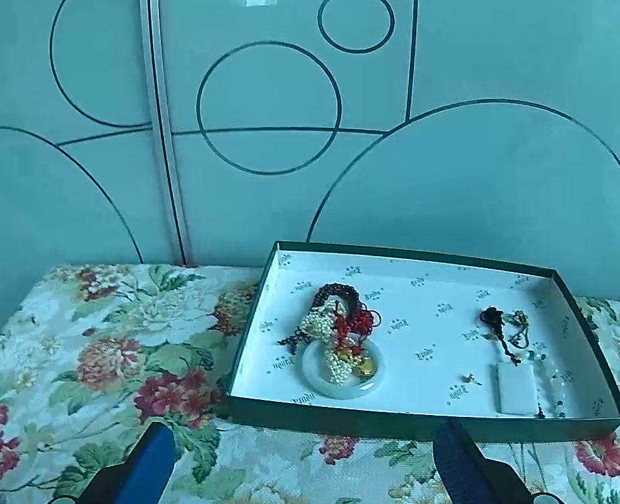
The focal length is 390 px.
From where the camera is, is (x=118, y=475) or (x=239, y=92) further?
(x=239, y=92)

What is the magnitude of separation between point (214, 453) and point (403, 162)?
337 millimetres

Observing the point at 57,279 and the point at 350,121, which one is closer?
the point at 350,121

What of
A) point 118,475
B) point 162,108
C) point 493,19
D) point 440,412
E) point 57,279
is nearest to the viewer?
point 118,475

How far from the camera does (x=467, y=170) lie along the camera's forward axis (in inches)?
15.75

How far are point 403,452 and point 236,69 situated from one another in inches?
14.99

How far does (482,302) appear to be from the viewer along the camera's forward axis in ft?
1.28

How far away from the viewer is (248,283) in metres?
0.42

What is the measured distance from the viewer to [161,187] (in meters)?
0.44

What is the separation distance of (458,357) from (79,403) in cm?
34.2

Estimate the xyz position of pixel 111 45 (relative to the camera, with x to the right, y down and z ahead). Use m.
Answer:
(-0.212, -0.240, 0.345)

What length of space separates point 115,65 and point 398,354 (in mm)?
423

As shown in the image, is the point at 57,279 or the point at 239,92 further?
the point at 57,279

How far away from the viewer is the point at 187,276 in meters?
0.43

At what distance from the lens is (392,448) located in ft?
0.82

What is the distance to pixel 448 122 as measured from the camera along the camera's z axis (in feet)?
1.23

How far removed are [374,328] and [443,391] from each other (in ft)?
0.30

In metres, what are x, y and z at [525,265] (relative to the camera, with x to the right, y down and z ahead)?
(0.247, 0.006, 0.397)

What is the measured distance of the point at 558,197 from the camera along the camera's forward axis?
400 mm

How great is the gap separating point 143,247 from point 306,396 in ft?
1.06

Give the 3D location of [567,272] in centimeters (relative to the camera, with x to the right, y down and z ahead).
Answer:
(35.3, 1.2, 44.9)

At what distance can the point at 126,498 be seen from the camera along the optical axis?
70mm

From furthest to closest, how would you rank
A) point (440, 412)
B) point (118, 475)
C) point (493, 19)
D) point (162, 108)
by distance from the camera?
point (162, 108)
point (493, 19)
point (440, 412)
point (118, 475)
